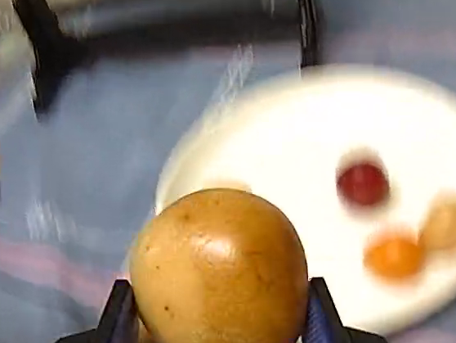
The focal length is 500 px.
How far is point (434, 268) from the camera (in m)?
0.30
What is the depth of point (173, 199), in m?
0.39
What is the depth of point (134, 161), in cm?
47.7
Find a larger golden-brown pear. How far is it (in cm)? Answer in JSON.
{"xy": [220, 280], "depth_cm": 10.3}
